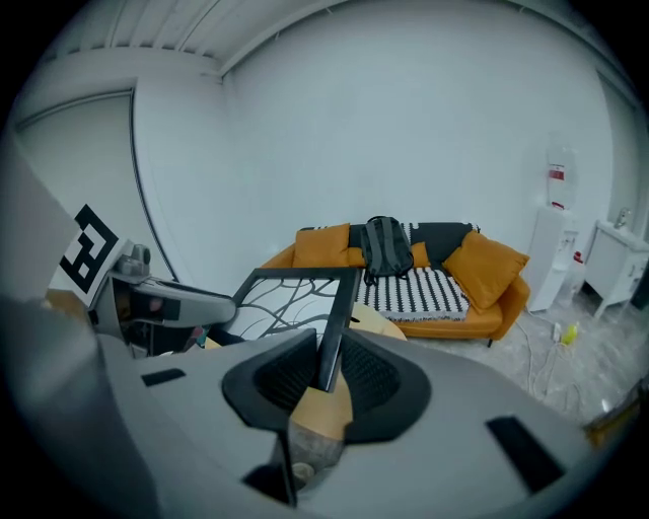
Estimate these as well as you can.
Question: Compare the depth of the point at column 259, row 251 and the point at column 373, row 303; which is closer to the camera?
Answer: The point at column 373, row 303

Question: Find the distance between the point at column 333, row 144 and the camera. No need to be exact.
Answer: 104 cm

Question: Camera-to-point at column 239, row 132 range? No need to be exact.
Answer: 124 cm

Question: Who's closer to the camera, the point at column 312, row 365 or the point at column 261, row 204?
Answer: The point at column 312, row 365

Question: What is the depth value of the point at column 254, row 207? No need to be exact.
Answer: 161 cm

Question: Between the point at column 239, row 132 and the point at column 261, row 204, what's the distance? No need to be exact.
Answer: 86 cm

